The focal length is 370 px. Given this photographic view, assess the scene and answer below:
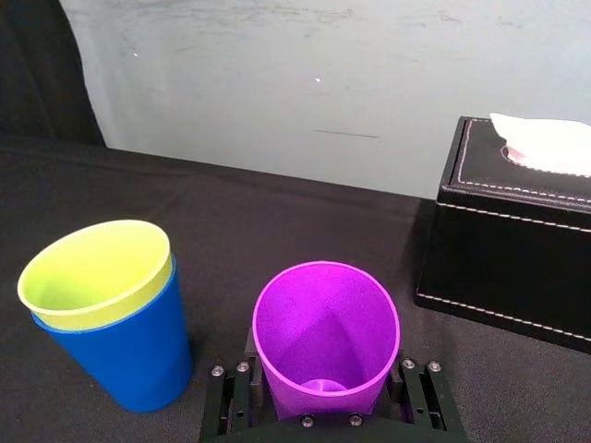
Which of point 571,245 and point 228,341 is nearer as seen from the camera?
point 571,245

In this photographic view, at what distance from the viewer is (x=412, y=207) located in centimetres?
35.8

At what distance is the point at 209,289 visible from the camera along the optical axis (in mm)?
278

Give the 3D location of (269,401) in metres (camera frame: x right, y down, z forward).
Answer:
(-0.016, 0.094, 0.195)

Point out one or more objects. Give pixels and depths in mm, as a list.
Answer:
- purple cup (325,323): 182 mm

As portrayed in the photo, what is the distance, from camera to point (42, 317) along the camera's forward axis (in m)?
0.145

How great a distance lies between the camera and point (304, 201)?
0.375 m

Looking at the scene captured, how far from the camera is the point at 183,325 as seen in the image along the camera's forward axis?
194 millimetres

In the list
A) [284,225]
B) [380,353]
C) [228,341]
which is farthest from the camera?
[284,225]

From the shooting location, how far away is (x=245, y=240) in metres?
0.326

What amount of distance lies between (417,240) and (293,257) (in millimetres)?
110

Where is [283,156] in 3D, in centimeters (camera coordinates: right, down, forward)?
(-3.0, -14.2, 72.7)

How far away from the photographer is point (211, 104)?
0.730 m

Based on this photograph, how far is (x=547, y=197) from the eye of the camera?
0.615 ft

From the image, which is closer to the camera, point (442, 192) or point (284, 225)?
point (442, 192)

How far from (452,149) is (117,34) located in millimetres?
756

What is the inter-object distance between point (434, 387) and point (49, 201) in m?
0.429

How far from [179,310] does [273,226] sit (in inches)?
6.61
